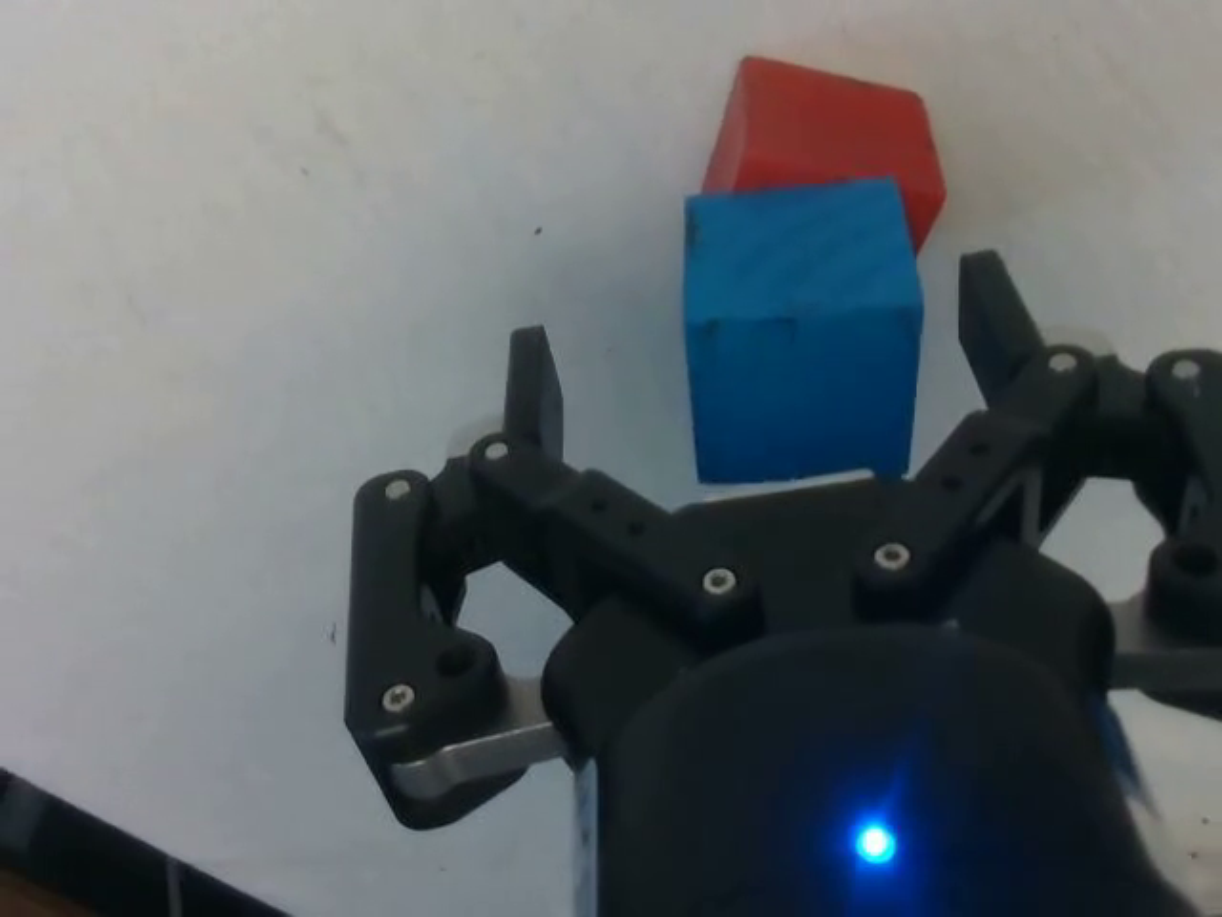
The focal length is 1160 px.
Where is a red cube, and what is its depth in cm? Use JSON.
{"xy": [799, 125], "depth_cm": 27.9}
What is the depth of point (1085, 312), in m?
0.352
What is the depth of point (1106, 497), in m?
0.407
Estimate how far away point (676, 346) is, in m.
0.369
